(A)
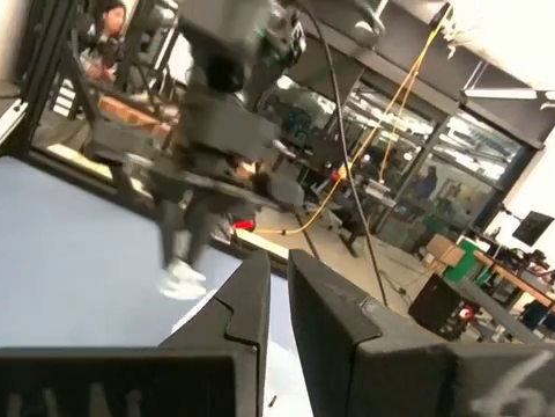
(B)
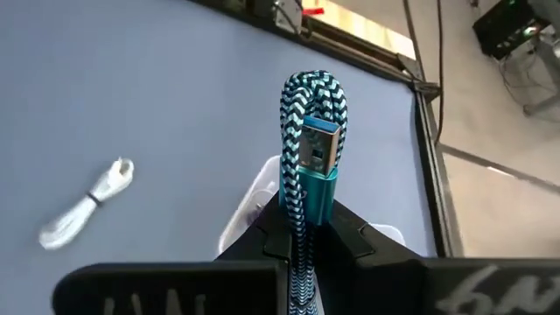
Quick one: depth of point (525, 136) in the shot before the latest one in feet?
14.4

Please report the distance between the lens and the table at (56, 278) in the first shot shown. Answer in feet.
1.7

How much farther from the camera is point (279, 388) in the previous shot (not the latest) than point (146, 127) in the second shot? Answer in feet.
0.6

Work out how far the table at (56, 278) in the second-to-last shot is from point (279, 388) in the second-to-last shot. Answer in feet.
1.2

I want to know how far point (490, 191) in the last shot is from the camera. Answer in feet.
5.8

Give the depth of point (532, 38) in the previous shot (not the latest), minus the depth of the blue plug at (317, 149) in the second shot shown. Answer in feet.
10.6

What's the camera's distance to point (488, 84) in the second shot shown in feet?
7.7

